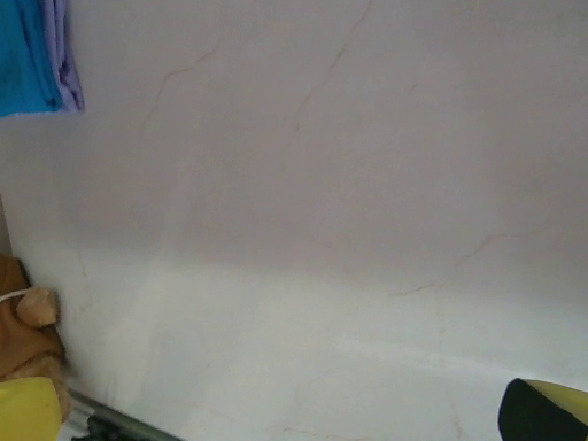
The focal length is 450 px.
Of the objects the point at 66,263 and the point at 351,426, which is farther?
the point at 66,263

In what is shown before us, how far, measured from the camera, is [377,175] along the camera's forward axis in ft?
1.087

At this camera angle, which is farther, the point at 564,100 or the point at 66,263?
the point at 66,263

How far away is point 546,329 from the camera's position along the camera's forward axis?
0.287 meters

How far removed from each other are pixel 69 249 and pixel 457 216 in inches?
19.67

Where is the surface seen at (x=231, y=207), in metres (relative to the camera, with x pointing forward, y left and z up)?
(0.415, 0.058, 0.012)

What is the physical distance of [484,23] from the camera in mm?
278

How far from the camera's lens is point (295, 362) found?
0.406 meters

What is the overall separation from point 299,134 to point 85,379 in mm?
506

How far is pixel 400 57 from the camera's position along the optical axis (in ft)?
1.011

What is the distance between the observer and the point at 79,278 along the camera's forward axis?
0.587m

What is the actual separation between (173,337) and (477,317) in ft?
1.074

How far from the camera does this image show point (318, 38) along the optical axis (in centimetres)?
33.8

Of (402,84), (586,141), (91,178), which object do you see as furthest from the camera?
(91,178)

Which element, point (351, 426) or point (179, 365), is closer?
point (351, 426)

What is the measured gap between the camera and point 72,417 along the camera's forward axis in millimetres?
676

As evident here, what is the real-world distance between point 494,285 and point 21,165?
2.030 feet

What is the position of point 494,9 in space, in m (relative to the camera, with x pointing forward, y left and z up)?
(0.273, -0.117, 0.123)

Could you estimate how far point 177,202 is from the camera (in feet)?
1.488

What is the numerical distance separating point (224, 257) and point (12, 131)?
1.341 ft

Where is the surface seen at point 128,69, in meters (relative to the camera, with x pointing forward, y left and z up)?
(0.460, 0.170, 0.154)

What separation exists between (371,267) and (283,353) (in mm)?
128

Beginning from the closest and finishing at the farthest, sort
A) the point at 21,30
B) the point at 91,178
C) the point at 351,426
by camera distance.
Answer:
the point at 351,426 < the point at 21,30 < the point at 91,178
